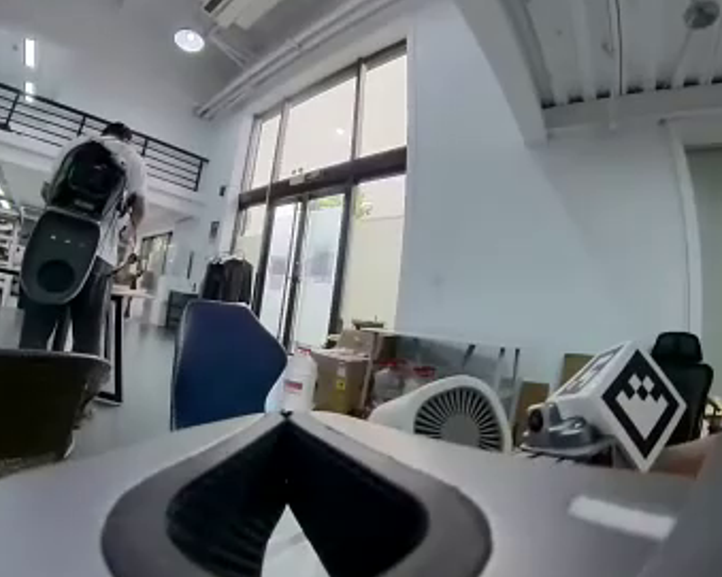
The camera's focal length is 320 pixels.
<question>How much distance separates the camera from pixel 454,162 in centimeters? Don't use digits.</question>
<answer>two hundred ninety-five centimetres</answer>
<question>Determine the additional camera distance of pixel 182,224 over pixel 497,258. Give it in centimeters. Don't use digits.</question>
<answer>three hundred thirty-four centimetres</answer>
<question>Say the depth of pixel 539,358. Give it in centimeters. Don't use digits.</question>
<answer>two hundred forty-four centimetres</answer>
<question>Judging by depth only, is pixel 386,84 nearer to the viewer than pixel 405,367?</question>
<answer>no</answer>
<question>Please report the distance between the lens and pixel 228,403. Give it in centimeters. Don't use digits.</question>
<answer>ninety-five centimetres</answer>
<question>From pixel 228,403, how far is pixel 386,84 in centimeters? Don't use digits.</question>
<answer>four hundred thirty-six centimetres</answer>
